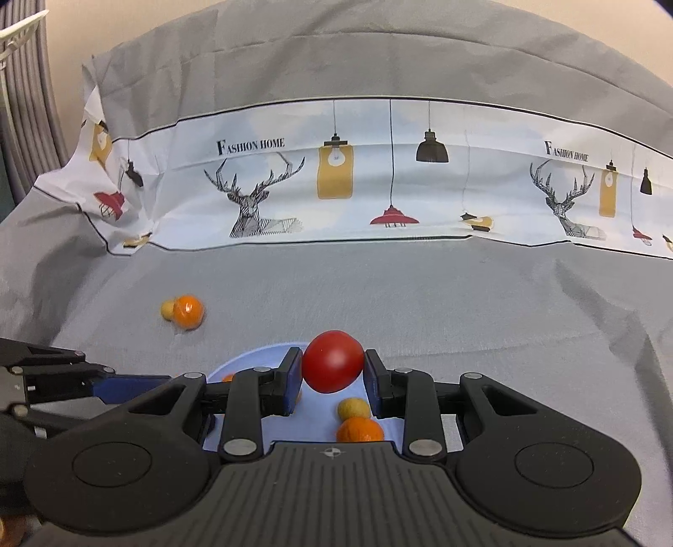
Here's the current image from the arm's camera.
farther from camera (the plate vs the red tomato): The plate.
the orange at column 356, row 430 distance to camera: 222 millimetres.
